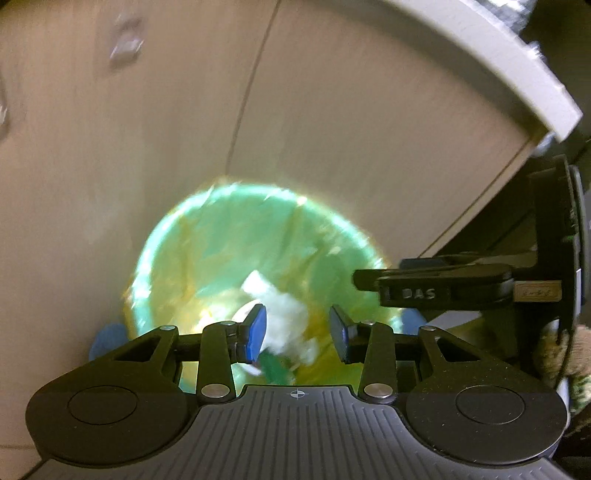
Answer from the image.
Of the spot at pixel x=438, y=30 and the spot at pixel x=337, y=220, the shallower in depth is the spot at pixel x=438, y=30.
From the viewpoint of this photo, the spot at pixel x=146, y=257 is 271 mm away.
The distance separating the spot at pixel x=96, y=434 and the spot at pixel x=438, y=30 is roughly 363 mm.
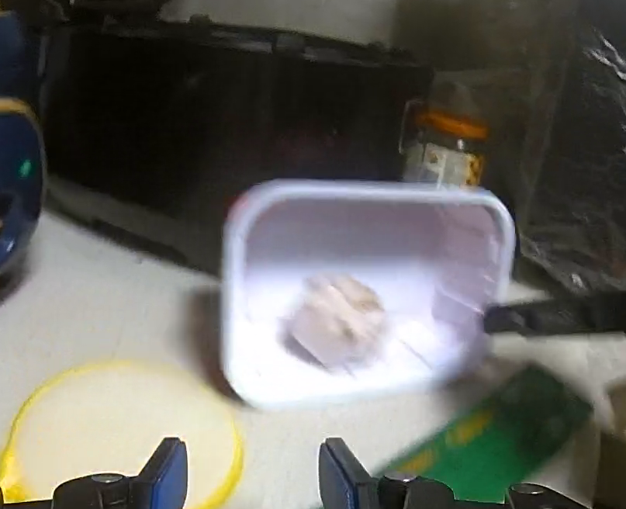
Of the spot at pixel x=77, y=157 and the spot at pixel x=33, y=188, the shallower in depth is the spot at pixel x=33, y=188.
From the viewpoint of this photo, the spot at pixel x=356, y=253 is 326 mm away.
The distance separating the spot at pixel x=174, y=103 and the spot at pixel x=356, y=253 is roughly 162 mm.
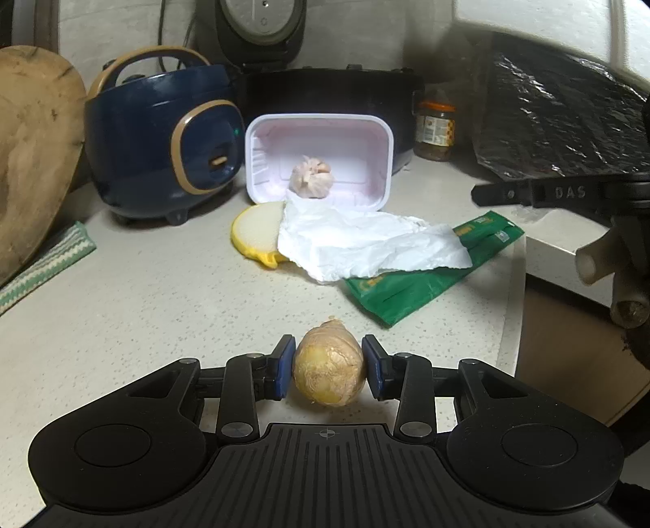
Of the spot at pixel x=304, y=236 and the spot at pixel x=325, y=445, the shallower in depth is the spot at pixel x=325, y=445.
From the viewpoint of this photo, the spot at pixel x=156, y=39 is 360 mm away.
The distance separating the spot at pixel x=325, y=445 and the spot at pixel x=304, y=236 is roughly 231 mm.
